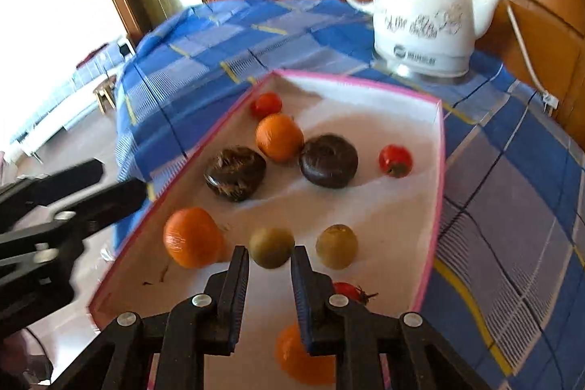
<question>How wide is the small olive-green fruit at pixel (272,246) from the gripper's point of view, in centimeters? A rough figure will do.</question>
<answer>About 2 centimeters</answer>
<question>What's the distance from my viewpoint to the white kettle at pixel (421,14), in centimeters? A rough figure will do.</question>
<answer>About 19 centimeters</answer>
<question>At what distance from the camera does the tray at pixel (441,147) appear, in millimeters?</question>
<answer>About 154 millimeters</answer>
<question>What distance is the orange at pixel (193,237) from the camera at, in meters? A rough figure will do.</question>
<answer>About 0.14 meters</answer>
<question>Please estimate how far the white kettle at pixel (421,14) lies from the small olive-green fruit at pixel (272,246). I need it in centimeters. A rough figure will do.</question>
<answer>About 29 centimeters</answer>
